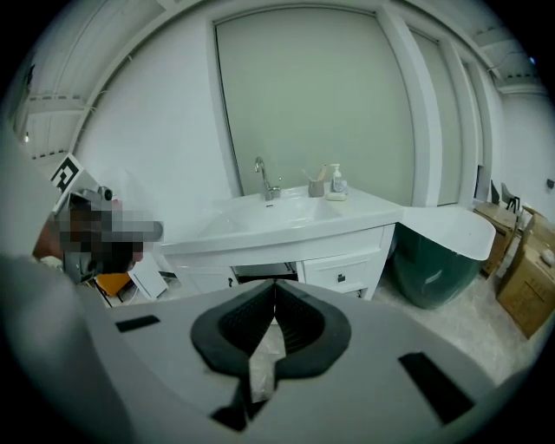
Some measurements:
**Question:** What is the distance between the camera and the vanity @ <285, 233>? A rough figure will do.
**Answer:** I'd say 39 centimeters.

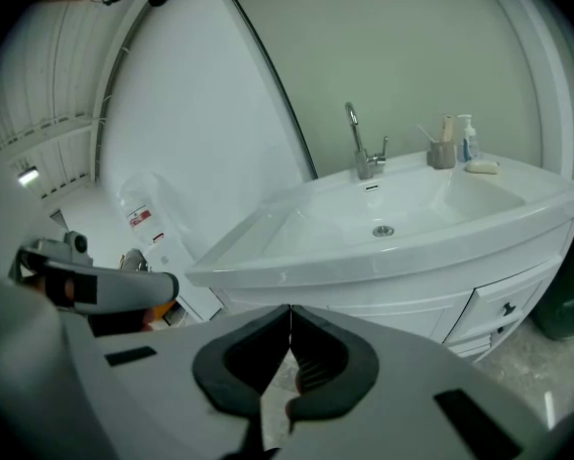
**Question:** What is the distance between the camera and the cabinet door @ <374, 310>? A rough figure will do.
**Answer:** I'd say 25 centimeters.

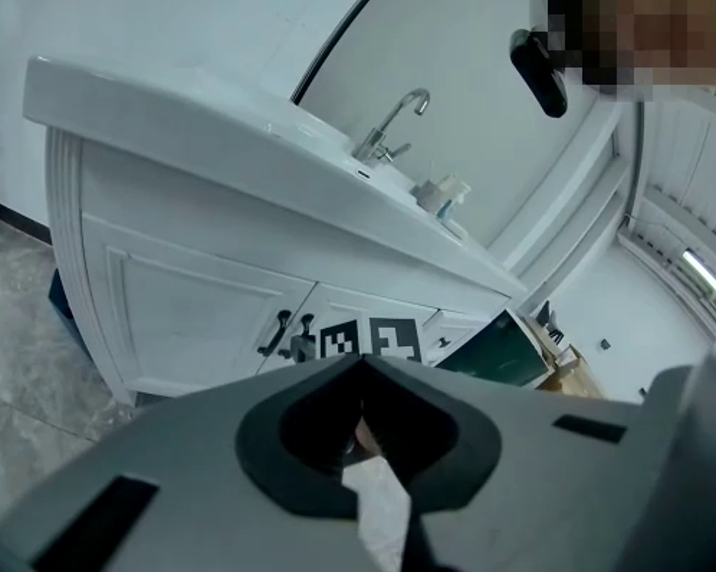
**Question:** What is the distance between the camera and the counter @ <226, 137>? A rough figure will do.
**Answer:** I'd say 11 centimeters.

